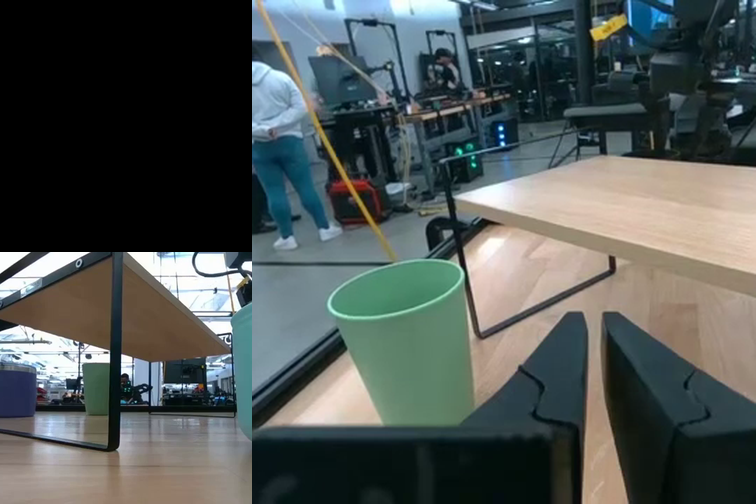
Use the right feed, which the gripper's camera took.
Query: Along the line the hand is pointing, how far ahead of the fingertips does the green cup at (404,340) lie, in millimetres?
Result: 136 millimetres
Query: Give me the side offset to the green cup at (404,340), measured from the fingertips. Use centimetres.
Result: 9.8 centimetres to the left
